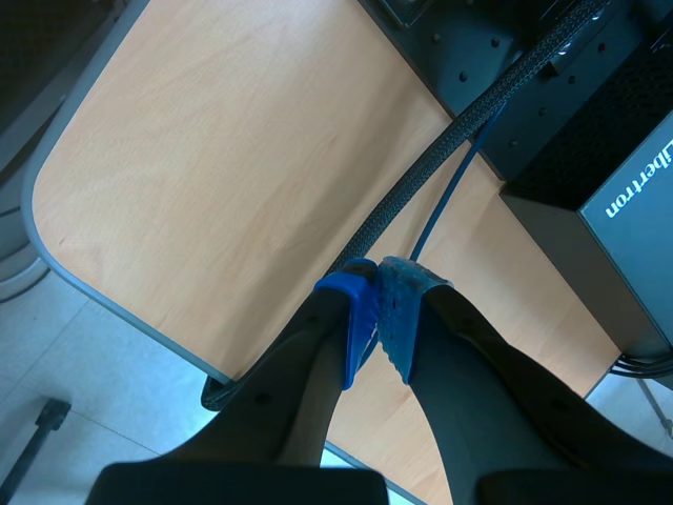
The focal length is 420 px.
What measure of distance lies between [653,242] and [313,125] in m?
0.22

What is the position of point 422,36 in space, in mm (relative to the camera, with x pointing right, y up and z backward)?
(50, 138, -252)

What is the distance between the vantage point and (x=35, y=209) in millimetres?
230

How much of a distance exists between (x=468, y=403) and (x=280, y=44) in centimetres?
22.9

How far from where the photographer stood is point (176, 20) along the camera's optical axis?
0.733 feet

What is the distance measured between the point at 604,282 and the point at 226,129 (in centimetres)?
26.9

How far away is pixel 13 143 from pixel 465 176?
425 mm

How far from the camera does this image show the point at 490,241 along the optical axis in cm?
31.5

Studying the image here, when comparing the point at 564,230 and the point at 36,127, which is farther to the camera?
the point at 36,127

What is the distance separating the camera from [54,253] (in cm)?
23.8

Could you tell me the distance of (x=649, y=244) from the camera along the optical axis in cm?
25.3

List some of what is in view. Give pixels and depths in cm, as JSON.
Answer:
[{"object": "wooden desk", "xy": [232, 179], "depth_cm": 25.4}, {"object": "black box", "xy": [620, 201], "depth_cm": 23.9}]

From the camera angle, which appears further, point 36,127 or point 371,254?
point 36,127

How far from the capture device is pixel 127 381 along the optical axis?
98.5 cm

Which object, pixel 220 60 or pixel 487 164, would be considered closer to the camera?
pixel 220 60

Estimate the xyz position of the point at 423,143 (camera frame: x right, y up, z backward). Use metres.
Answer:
(0.056, 0.079, -0.279)

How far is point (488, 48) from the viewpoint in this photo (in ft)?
0.87

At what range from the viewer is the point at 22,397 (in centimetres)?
93.2
